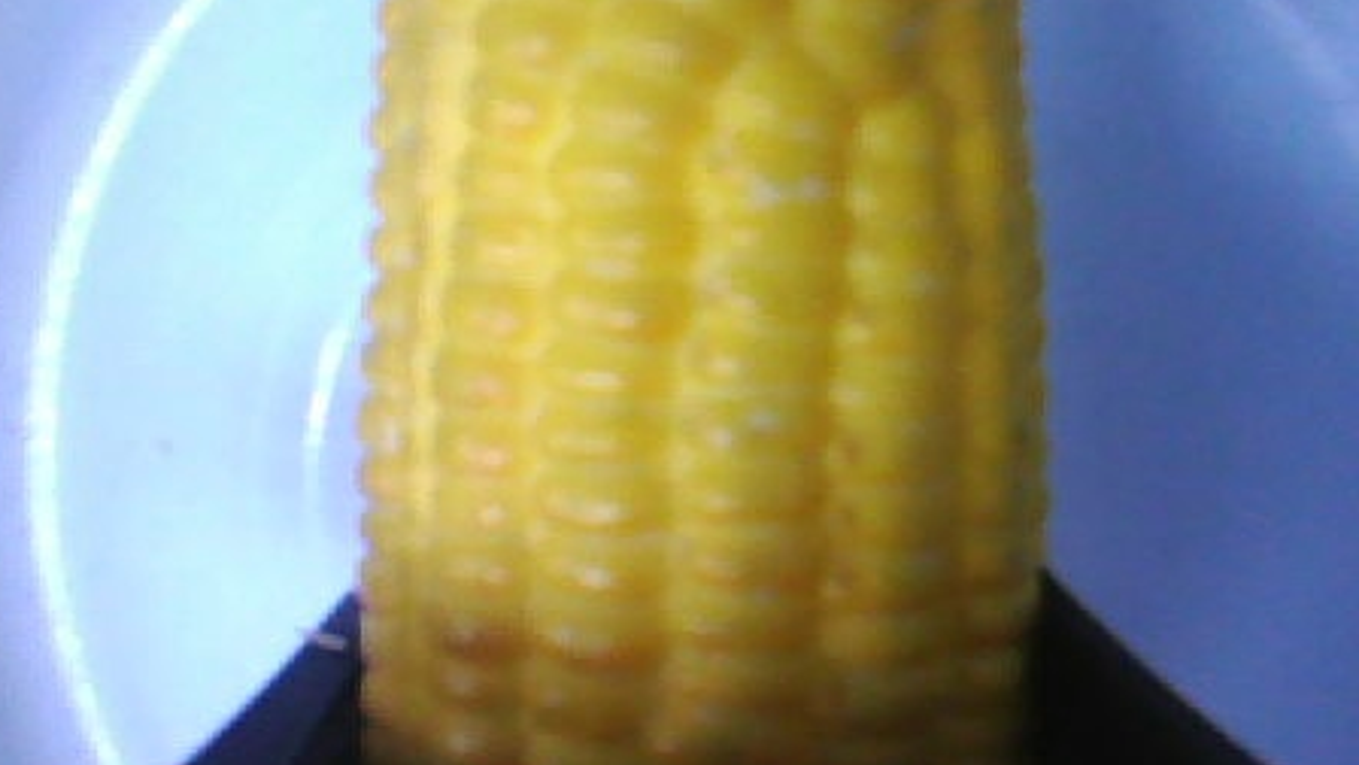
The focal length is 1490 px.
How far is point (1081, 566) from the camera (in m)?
0.16
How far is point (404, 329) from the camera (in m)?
0.10
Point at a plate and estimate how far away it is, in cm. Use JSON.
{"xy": [1354, 250], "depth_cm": 14.9}
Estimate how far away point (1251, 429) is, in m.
0.15
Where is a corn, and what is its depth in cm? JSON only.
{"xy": [699, 426], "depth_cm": 8.9}
